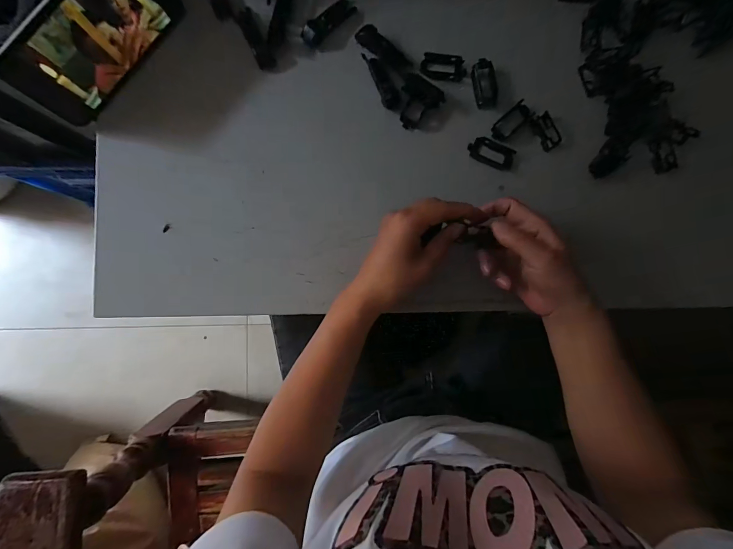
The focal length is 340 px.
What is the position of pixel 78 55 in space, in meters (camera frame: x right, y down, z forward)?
(-0.268, -0.204, 0.318)

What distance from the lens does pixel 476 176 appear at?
380 millimetres

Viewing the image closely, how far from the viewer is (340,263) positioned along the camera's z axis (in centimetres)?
37.0

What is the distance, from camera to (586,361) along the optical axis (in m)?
0.305

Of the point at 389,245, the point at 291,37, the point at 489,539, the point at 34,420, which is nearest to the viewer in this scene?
the point at 489,539

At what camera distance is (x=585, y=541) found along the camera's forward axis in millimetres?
194

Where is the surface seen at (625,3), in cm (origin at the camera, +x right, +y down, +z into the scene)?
(29.9, -31.4, 39.4)

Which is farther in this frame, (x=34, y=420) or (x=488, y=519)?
(x=34, y=420)

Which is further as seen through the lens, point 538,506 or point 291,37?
point 291,37

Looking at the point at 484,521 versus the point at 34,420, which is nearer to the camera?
the point at 484,521

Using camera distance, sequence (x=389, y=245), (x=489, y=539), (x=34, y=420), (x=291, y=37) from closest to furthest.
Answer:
1. (x=489, y=539)
2. (x=389, y=245)
3. (x=291, y=37)
4. (x=34, y=420)

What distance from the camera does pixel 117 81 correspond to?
35.4 centimetres

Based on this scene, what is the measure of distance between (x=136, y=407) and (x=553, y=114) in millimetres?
1226

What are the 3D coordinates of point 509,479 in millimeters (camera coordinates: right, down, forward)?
(104, 148, 247)

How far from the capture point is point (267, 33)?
0.368 m

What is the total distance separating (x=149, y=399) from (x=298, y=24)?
1078 mm

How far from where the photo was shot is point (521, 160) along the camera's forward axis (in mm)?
384

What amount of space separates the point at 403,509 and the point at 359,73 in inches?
15.61

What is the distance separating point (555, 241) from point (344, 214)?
20.4cm

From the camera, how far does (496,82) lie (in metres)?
0.378

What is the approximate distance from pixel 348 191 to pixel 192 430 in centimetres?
52.5

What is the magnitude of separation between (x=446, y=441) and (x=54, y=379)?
113.1cm

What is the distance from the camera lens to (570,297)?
0.302m
